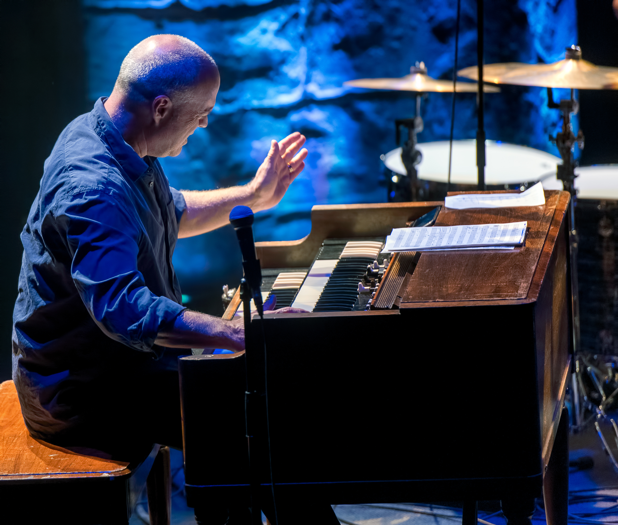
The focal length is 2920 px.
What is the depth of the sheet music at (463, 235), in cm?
608.5
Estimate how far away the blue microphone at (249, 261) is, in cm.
568.2
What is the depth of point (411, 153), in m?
9.477
